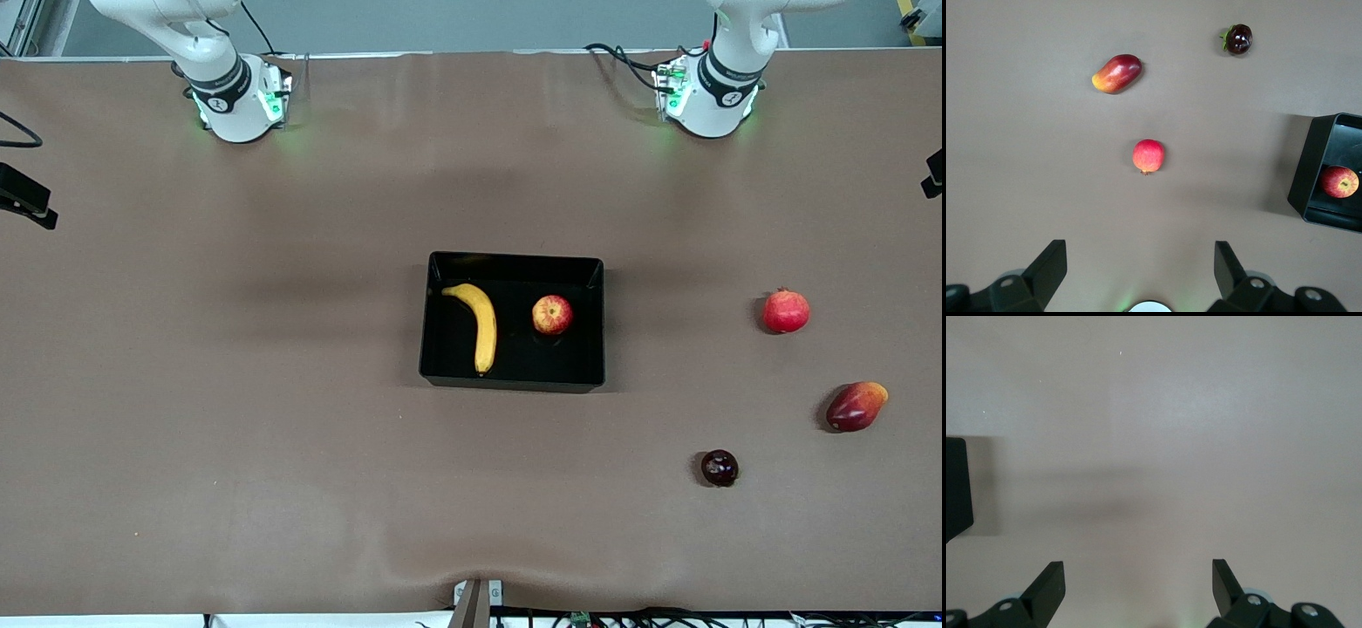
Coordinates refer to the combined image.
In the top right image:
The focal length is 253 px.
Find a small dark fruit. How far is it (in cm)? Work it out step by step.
Position in the image: (1238, 38)
Edges: (1223, 39), (1252, 39)
Size in pixels = 1252 - 1223 = 29 px
Real size ≈ 6.2 cm
Distance = focal length * real size / size in pixels = 253 * 6.2 / 29 = 54.1 cm
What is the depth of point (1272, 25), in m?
0.576
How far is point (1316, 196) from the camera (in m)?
0.635
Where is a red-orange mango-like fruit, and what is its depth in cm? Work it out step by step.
Position in the image: (1116, 72)
Edges: (1099, 90), (1136, 57)
Size in pixels = sqrt((1136 - 1099)^2 + (90 - 57)^2) = 50 px
Real size ≈ 11.4 cm
Distance = focal length * real size / size in pixels = 253 * 11.4 / 50 = 57.7 cm
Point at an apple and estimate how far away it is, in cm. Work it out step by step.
Position in the image: (1339, 181)
Edges: (1336, 198), (1341, 166)
Size in pixels = sqrt((1341 - 1336)^2 + (198 - 166)^2) = 32 px
Real size ≈ 7.3 cm
Distance = focal length * real size / size in pixels = 253 * 7.3 / 32 = 57.7 cm
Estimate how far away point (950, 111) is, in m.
0.673
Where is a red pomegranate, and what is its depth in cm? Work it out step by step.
Position in the image: (1149, 157)
Edges: (1132, 157), (1164, 157)
Size in pixels = 1164 - 1132 = 32 px
Real size ≈ 7.7 cm
Distance = focal length * real size / size in pixels = 253 * 7.7 / 32 = 60.9 cm
